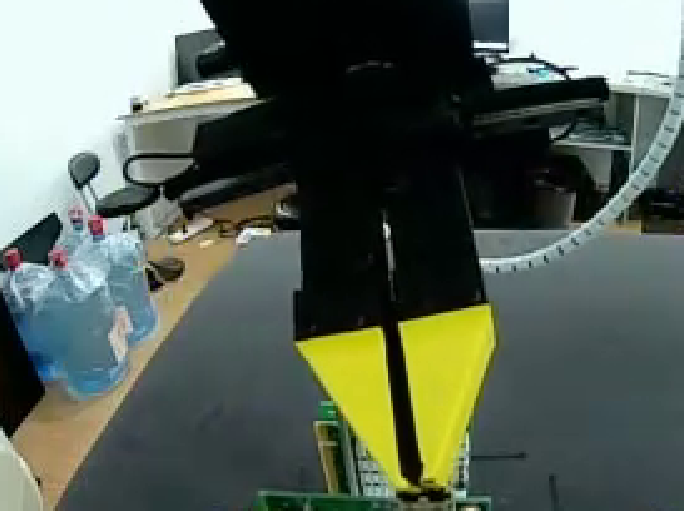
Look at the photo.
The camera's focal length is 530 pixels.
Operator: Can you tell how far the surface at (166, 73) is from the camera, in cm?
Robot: 298.7 centimeters.
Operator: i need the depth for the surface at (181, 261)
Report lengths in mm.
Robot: 2515 millimeters.
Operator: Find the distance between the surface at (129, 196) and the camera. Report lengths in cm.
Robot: 225.9 centimeters.
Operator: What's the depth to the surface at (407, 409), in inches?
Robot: 4.8 inches.
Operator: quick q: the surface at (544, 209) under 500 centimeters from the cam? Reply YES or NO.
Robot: YES.
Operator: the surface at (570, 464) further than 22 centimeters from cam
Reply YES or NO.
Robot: YES.
